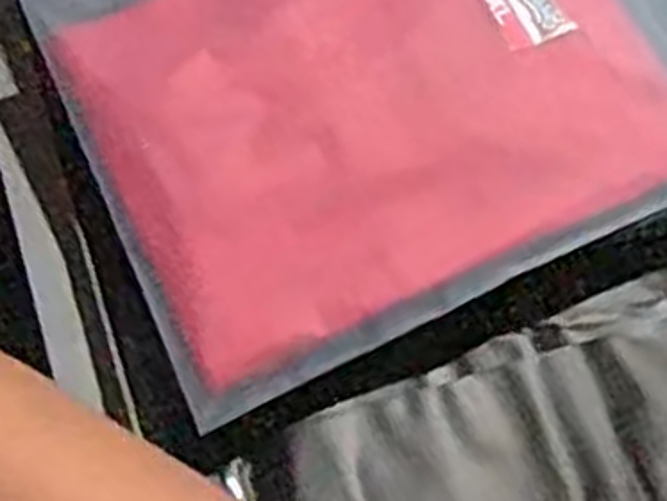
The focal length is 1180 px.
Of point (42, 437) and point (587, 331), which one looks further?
point (587, 331)

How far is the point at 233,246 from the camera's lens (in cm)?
58.6

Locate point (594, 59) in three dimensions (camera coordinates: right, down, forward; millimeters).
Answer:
(135, -99, 617)

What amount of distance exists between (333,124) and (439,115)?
0.054m

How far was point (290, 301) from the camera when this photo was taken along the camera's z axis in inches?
22.88

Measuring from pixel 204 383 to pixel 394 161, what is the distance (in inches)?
5.72

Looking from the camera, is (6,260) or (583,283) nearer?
(583,283)

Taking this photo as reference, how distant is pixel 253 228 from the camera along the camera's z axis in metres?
0.587

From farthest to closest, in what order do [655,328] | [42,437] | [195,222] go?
[655,328] > [195,222] > [42,437]

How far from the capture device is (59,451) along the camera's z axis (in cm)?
41.9

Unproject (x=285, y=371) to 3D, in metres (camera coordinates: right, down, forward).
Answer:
(-0.024, 0.058, 0.580)

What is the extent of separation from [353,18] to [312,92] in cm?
4.7

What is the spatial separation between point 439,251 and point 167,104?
0.155 metres

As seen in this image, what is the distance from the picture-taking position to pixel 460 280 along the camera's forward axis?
592mm

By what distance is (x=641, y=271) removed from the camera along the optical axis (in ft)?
2.167

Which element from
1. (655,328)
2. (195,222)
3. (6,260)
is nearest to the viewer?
(195,222)

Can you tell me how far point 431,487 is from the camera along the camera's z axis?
23.57 inches

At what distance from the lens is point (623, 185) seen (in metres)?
0.601

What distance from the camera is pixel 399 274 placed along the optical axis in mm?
585

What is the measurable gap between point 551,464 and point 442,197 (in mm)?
145

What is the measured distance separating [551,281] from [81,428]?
12.03 inches

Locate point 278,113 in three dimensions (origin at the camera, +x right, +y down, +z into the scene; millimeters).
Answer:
(-28, -70, 600)
